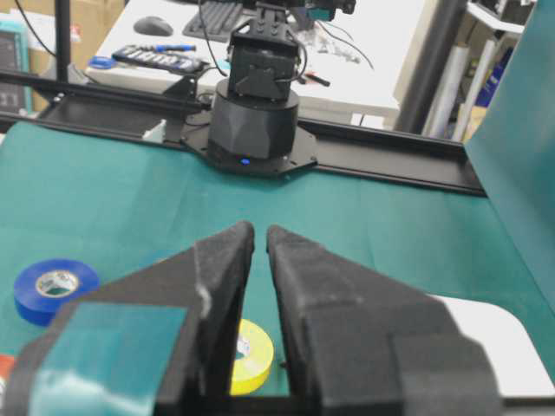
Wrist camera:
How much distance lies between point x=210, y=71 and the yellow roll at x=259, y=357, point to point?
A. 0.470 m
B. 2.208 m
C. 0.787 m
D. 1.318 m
C.
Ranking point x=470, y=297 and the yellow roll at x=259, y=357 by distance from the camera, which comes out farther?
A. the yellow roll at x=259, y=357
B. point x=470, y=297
B.
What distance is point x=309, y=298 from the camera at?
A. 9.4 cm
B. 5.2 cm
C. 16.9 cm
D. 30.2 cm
A.
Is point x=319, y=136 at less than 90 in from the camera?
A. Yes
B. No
A.
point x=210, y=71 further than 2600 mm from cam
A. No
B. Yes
A.
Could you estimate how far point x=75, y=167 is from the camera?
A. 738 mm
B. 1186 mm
A.
